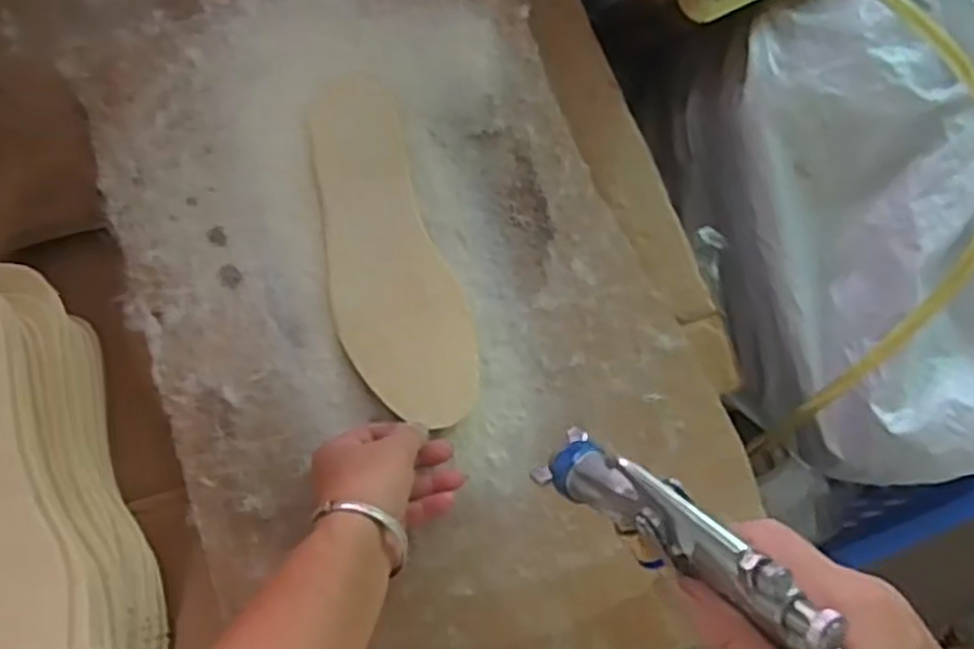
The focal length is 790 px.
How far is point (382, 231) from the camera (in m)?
0.574
